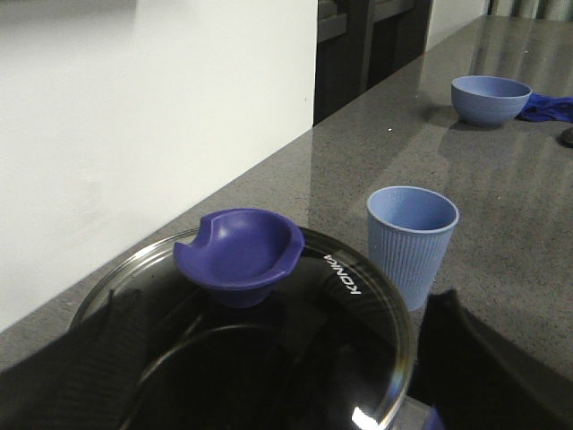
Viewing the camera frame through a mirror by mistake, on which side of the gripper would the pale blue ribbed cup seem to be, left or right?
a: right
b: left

b

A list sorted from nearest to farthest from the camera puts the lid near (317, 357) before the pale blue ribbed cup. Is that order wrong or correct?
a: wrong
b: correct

b

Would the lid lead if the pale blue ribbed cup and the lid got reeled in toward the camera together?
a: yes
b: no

a

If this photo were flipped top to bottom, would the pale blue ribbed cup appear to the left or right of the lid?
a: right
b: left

a

